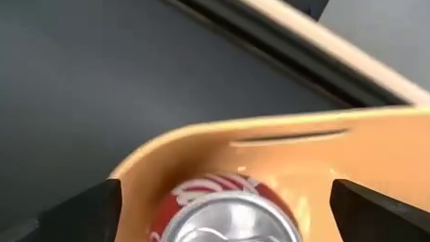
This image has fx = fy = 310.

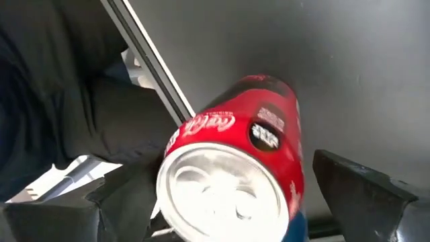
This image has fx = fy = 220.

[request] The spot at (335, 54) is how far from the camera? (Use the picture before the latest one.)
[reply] 23.7 cm
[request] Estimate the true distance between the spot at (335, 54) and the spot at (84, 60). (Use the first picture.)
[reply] 19.3 cm
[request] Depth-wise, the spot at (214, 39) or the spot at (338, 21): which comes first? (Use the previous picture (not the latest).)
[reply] The spot at (214, 39)
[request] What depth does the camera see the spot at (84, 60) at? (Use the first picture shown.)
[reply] 23.9 cm
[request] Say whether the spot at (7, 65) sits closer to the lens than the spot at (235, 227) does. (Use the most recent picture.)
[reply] No
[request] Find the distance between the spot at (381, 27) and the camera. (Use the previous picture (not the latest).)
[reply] 112.6 cm
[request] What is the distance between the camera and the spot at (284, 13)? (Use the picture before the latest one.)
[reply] 23.6 cm
